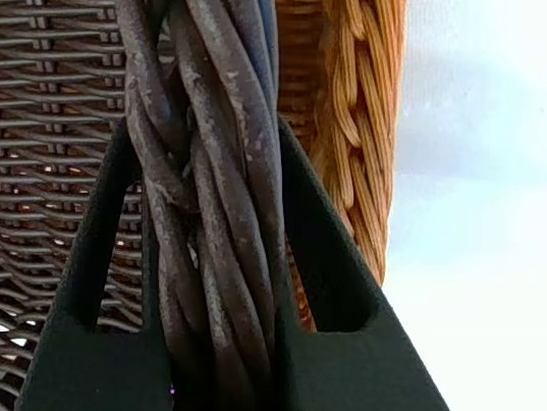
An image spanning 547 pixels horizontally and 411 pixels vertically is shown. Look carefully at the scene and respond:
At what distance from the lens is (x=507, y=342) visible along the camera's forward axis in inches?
14.81

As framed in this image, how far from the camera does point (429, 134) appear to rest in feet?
1.076

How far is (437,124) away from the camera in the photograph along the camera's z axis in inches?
12.85

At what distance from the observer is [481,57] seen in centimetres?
31.4

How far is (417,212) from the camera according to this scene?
346mm

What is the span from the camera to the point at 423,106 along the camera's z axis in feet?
1.059

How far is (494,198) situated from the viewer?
0.342 m
